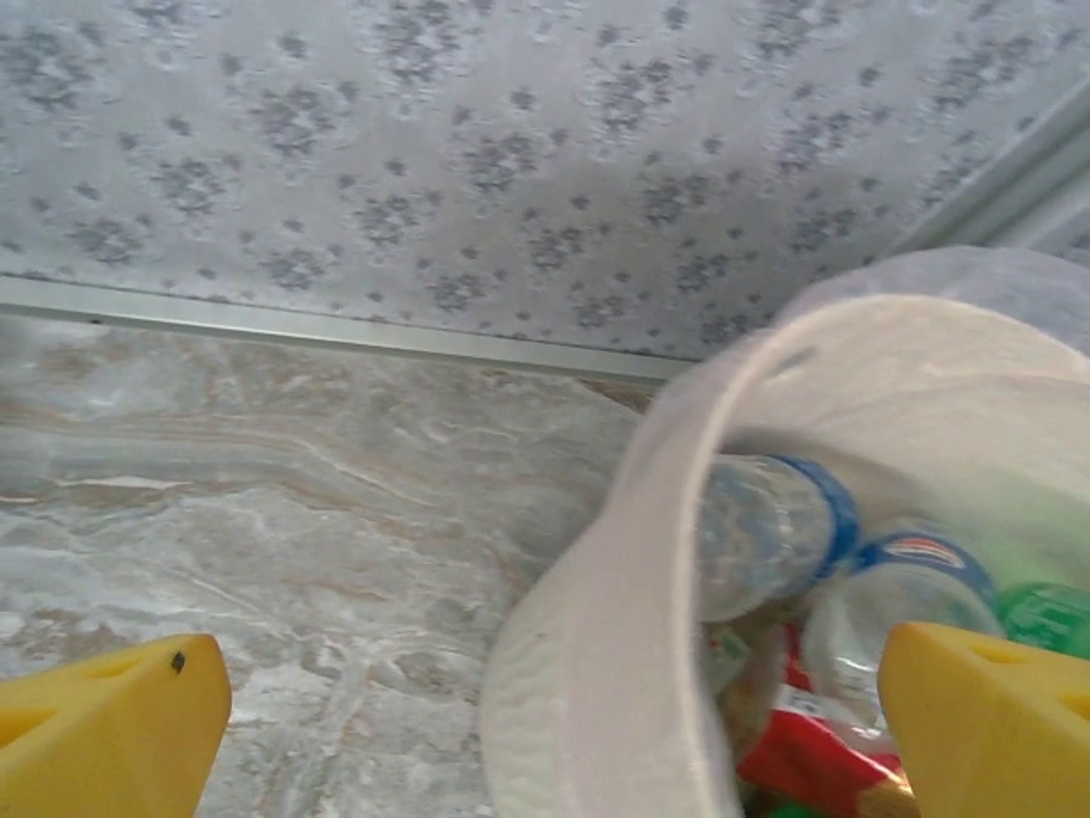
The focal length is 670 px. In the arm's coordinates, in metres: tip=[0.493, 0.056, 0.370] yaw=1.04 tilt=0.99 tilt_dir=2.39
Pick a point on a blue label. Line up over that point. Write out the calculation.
Blue label: pixel (922, 549)
Where the gripper would land: (371, 759)
Offset right in the image: about 0.188 m
Offset up in the image: about 0.064 m
Image right, in the arm's axes = (cos(yaw), sin(yaw)) = (cos(1.04), sin(1.04)) = (0.506, 0.862)
Image up, in the arm's axes = (-sin(yaw), cos(yaw)) = (-0.862, 0.506)
Move = offset right * image right + offset up * image up = 0.188 * (0.506, 0.862) + 0.064 * (-0.862, 0.506) = (0.040, 0.194) m
Target = tip + move = (0.493, 0.056) + (0.040, 0.194) = (0.533, 0.250) m
Distance to move = sqrt(0.040^2 + 0.194^2) = 0.198 m
Already lined up (within 0.02 m)? 0.198 >= 0.02, so no
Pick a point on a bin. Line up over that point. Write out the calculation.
Bin: pixel (929, 374)
Where the gripper would land: (371, 759)
Offset right in the image: about 0.197 m
Offset up in the image: about 0.134 m
Image right, in the arm's axes = (cos(yaw), sin(yaw)) = (cos(1.04), sin(1.04)) = (0.506, 0.862)
Image up, in the arm's axes = (-sin(yaw), cos(yaw)) = (-0.862, 0.506)
Move = offset right * image right + offset up * image up = 0.197 * (0.506, 0.862) + 0.134 * (-0.862, 0.506) = (-0.016, 0.238) m
Target = tip + move = (0.493, 0.056) + (-0.016, 0.238) = (0.477, 0.294) m
Distance to move = sqrt((-0.016)^2 + 0.238^2) = 0.239 m
Already lined up (within 0.02 m)? 0.239 >= 0.02, so no
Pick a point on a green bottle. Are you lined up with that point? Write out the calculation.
Green bottle: pixel (1043, 614)
Where the gripper would land: (371, 759)
Offset right in the image: about 0.250 m
Offset up in the image: about 0.042 m
Image right, in the arm's axes = (cos(yaw), sin(yaw)) = (cos(1.04), sin(1.04)) = (0.506, 0.862)
Image up, in the arm's axes = (-sin(yaw), cos(yaw)) = (-0.862, 0.506)
Move = offset right * image right + offset up * image up = 0.250 * (0.506, 0.862) + 0.042 * (-0.862, 0.506) = (0.090, 0.237) m
Target = tip + move = (0.493, 0.056) + (0.090, 0.237) = (0.583, 0.293) m
Distance to move = sqrt(0.090^2 + 0.237^2) = 0.254 m
Lined up (within 0.02 m)? 0.254 >= 0.02, so no
